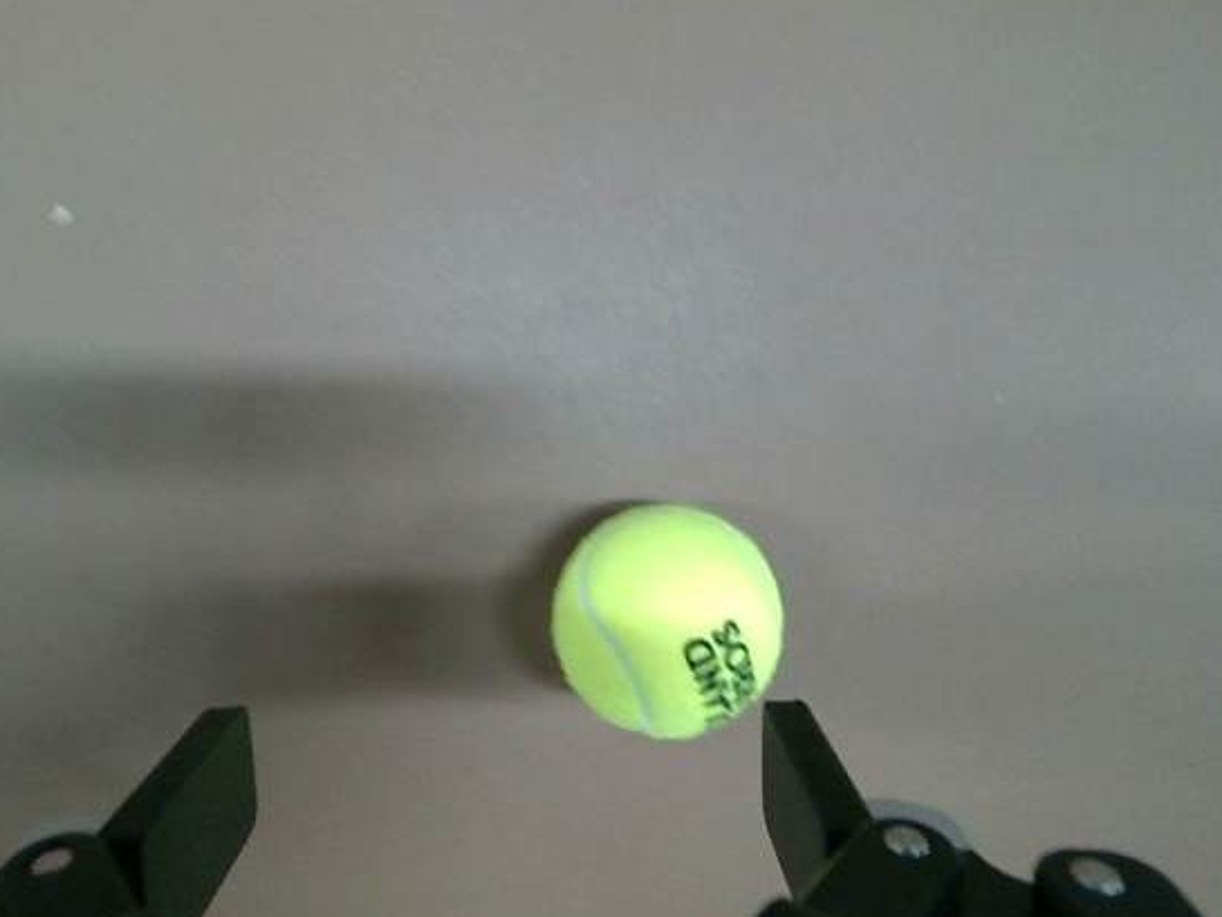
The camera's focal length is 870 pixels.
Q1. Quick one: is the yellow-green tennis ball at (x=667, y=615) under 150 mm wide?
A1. yes

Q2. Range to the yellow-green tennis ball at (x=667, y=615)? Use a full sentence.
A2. Seen from the camera, the yellow-green tennis ball at (x=667, y=615) lies at a depth of 231 mm.

